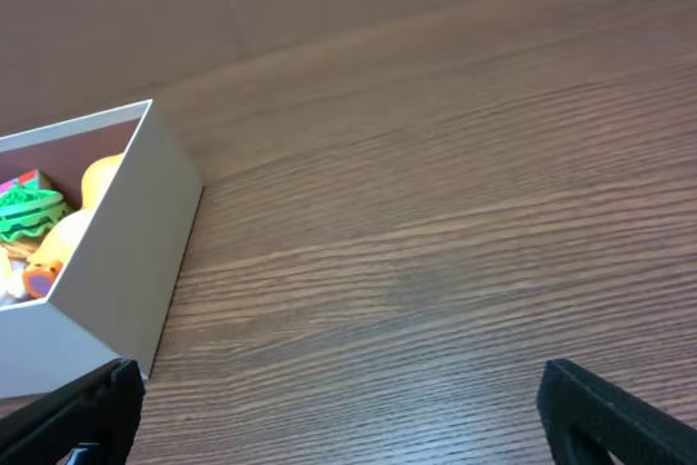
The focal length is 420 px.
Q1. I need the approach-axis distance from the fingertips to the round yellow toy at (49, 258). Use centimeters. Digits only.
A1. 15.8

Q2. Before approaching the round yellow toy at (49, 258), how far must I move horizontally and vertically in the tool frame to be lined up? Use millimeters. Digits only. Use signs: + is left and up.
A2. [181, -54]

